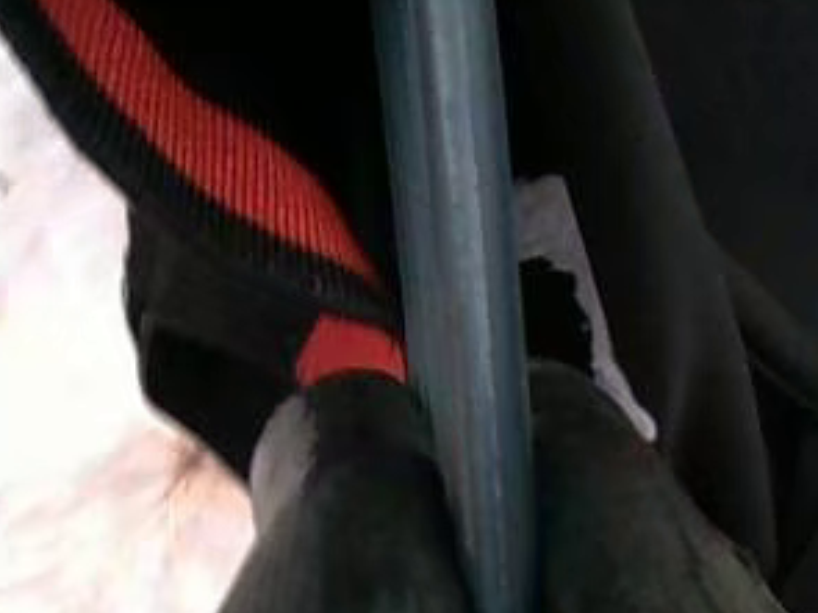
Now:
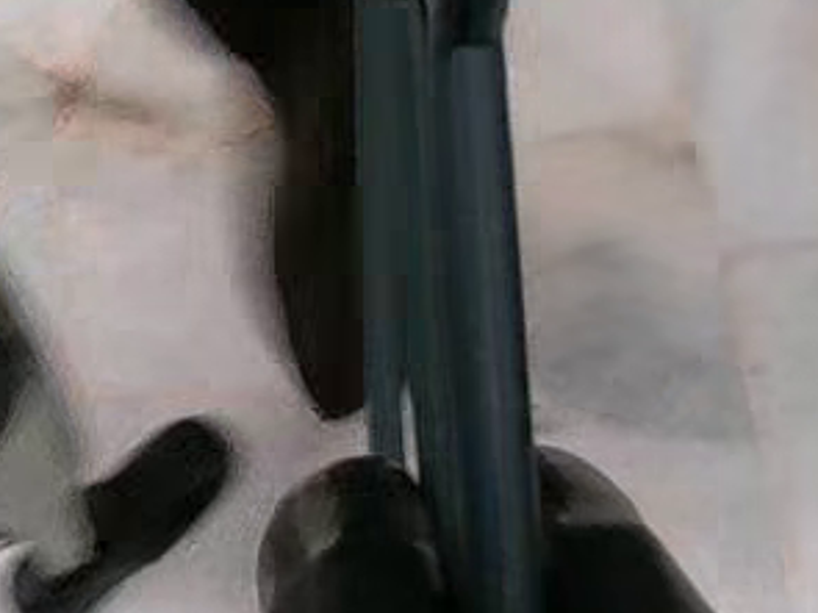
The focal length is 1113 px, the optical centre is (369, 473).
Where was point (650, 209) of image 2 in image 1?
hidden
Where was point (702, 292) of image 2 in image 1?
out of view
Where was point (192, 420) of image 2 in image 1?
out of view
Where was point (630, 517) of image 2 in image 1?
on the gripper
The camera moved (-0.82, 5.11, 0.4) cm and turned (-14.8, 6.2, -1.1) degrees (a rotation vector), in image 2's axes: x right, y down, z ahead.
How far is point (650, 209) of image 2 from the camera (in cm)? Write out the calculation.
In image 1: hidden, so can't triangulate
Depth ≈ 78.0 cm
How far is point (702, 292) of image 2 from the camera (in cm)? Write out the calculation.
In image 1: out of view, so can't triangulate
Depth ≈ 75.7 cm
